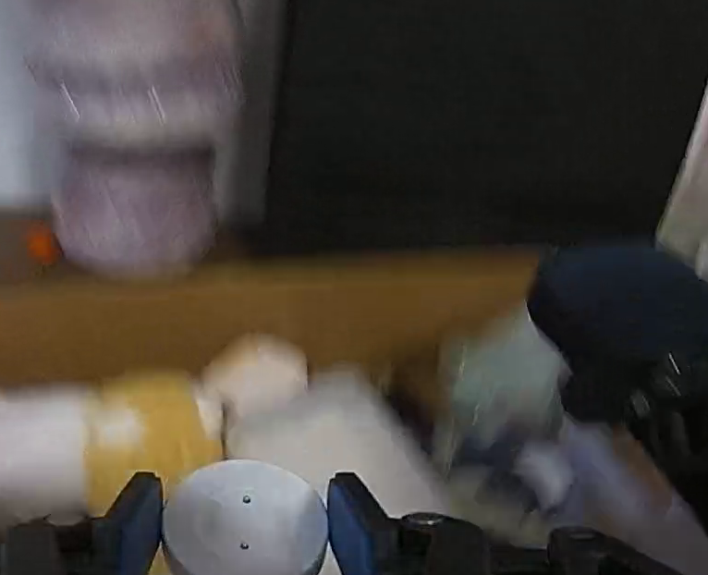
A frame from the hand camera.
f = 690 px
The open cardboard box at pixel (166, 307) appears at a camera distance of 0.300 m.
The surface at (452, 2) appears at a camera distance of 0.338 m.
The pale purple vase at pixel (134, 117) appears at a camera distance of 0.337 m.
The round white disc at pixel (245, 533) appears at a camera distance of 0.130 m.
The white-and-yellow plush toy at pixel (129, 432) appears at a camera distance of 0.237 m.
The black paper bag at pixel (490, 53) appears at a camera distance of 0.353 m.
